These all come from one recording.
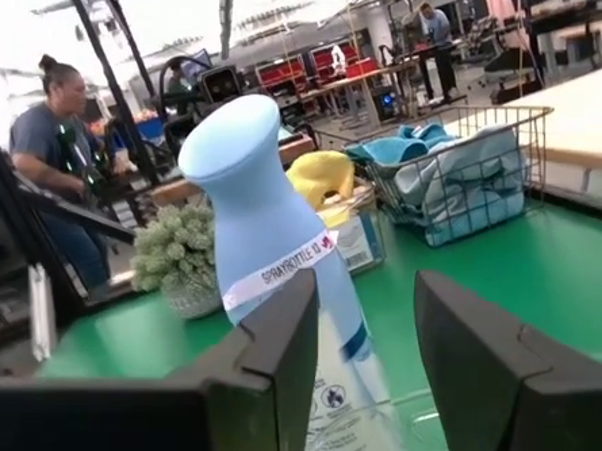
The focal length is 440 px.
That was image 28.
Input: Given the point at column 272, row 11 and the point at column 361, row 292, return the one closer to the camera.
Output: the point at column 361, row 292
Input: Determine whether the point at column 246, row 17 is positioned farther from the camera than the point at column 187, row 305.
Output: yes
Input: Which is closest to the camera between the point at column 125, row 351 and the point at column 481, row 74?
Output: the point at column 125, row 351
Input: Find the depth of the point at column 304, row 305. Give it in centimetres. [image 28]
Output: 8.2 centimetres
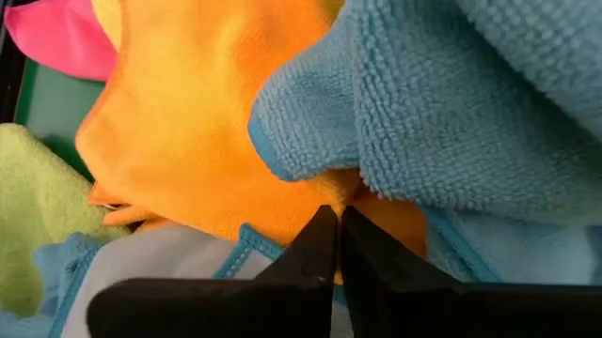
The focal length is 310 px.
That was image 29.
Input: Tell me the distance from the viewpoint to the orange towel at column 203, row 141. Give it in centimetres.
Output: 13.7 centimetres
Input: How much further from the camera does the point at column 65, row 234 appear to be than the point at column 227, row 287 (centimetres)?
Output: 18.4 centimetres
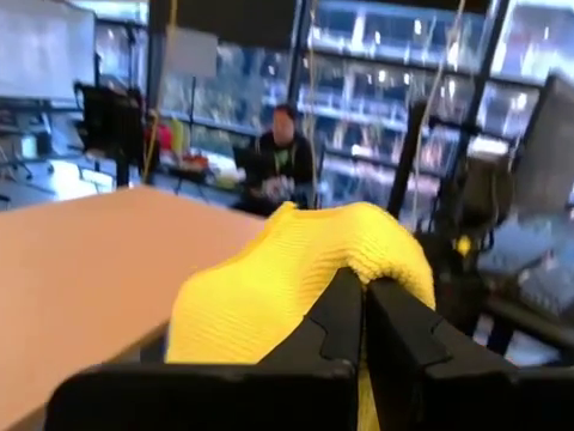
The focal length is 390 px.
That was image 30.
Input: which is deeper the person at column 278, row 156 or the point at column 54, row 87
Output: the point at column 54, row 87
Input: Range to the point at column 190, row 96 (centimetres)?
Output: 396.4 centimetres
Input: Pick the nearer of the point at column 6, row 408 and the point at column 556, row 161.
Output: the point at column 6, row 408
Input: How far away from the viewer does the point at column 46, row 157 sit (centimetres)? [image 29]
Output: 23.8 centimetres
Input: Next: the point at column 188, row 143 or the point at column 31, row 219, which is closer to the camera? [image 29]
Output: the point at column 188, row 143
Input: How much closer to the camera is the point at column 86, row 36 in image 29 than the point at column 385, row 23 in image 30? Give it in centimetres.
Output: 298.9 centimetres
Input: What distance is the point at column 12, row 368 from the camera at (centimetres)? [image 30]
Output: 63.3 centimetres
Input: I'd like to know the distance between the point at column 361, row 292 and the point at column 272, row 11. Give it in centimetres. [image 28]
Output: 445.9 centimetres
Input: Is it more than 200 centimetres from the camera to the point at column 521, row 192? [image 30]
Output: no
